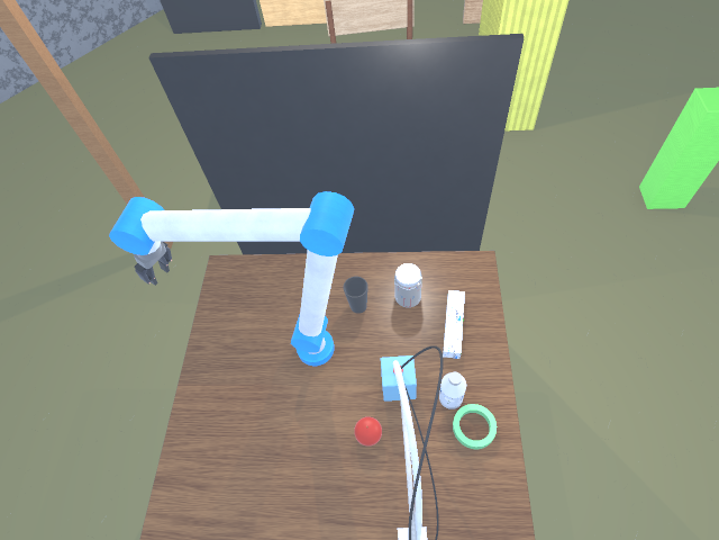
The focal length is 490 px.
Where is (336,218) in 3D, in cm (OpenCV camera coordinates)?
(-4.0, -8.8, 85.5)

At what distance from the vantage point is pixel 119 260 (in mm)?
2592

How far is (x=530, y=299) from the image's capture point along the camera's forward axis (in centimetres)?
227.5

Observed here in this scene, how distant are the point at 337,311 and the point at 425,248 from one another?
1.918 feet

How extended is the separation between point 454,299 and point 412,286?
142 mm

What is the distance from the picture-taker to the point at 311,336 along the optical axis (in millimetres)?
1262

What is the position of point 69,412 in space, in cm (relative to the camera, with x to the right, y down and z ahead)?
(-126.4, 61.8, 215.3)

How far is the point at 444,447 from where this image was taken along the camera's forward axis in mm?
1230

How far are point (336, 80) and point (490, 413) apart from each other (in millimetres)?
943

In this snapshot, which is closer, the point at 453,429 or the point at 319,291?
the point at 319,291

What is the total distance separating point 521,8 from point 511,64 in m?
1.305

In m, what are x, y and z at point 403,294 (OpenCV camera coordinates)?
(0.124, 0.068, 1.386)

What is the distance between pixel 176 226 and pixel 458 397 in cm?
76.0

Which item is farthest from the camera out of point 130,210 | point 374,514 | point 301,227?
point 374,514

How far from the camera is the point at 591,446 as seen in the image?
1.909m

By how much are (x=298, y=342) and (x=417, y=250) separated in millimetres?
798

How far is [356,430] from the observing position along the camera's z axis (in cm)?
121.7

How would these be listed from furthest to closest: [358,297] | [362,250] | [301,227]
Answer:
1. [362,250]
2. [358,297]
3. [301,227]

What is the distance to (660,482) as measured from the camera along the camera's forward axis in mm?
1822

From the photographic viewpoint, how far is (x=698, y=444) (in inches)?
74.04

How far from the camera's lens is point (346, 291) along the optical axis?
1.406 m

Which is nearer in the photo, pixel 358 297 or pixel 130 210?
pixel 130 210

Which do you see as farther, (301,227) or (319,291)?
(319,291)
